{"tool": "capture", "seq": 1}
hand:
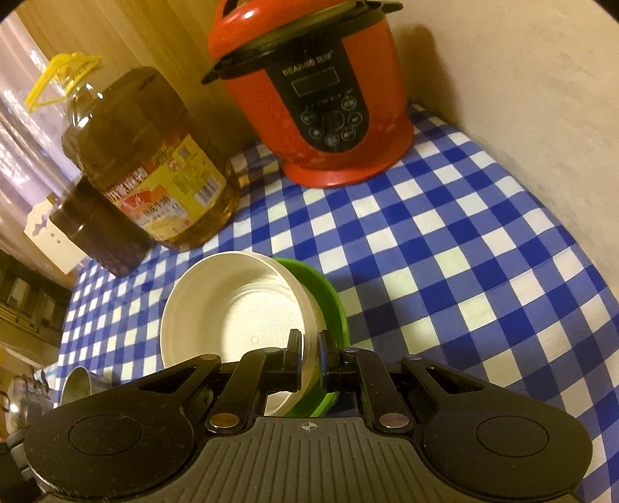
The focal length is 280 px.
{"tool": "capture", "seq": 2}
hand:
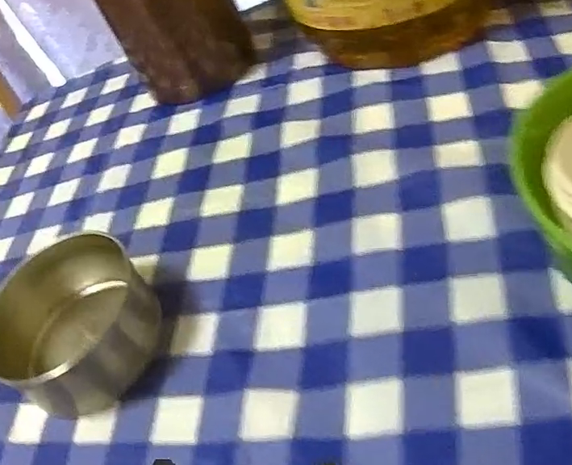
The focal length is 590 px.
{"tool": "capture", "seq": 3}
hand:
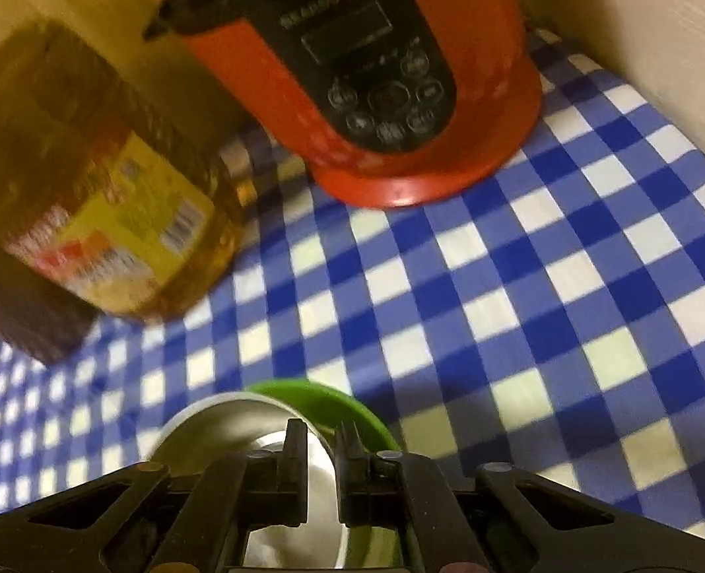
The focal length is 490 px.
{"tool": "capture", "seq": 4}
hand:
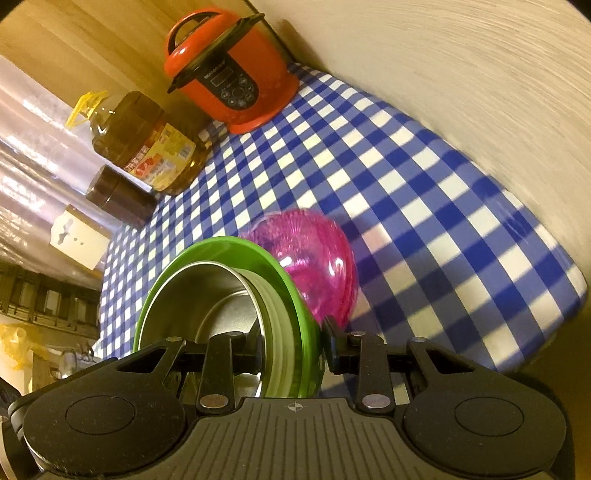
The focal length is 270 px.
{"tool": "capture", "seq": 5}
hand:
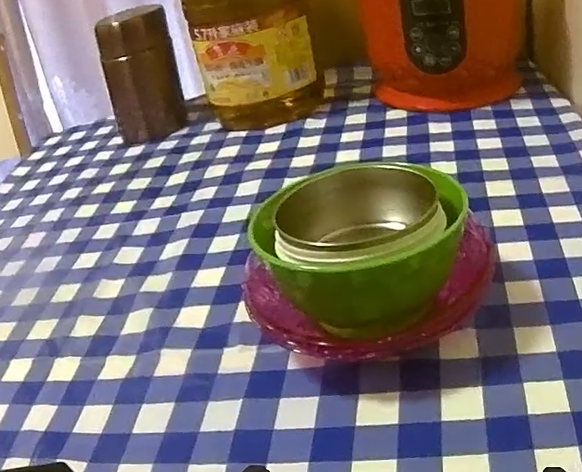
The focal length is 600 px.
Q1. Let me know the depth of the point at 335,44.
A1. Approx. 955 mm.

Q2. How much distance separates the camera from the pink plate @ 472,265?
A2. Approx. 405 mm.

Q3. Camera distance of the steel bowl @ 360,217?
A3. Approx. 451 mm.

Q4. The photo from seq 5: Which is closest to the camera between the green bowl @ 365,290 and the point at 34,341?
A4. The green bowl @ 365,290.

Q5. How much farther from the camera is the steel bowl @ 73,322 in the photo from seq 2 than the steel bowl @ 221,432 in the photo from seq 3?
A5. 191 mm.

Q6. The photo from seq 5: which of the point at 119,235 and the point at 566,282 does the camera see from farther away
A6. The point at 119,235.

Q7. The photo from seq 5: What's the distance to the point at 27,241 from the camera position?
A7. Approx. 724 mm.

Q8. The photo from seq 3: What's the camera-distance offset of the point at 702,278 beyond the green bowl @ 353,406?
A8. Approx. 41 mm.

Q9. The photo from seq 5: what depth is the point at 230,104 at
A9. Approx. 829 mm.

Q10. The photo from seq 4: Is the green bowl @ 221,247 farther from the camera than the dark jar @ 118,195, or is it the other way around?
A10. The dark jar.

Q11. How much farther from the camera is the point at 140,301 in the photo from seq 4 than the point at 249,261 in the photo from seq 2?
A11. 171 mm.

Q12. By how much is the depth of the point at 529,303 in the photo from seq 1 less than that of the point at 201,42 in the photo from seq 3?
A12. 53 mm.

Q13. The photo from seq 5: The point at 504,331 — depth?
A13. Approx. 413 mm.

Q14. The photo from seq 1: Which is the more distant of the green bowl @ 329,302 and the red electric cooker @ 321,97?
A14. The red electric cooker.

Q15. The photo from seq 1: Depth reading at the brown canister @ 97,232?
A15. Approx. 399 mm.

